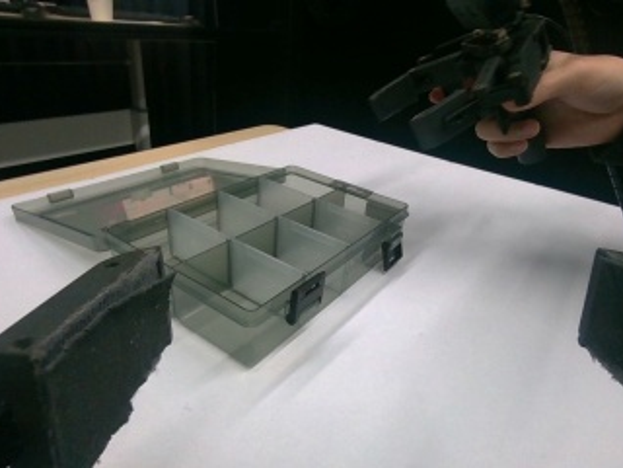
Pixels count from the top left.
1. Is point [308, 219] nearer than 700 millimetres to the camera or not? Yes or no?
yes
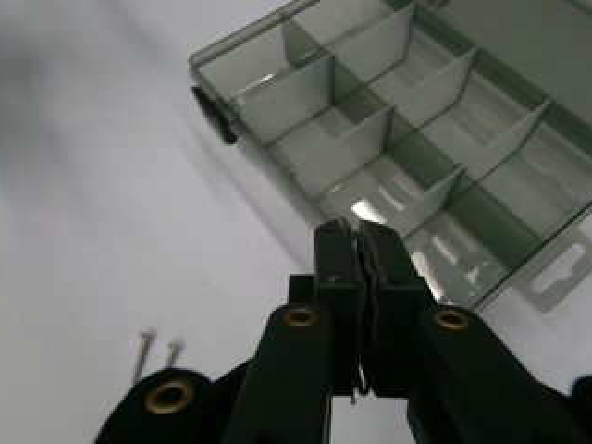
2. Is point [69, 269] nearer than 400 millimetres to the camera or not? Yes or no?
yes
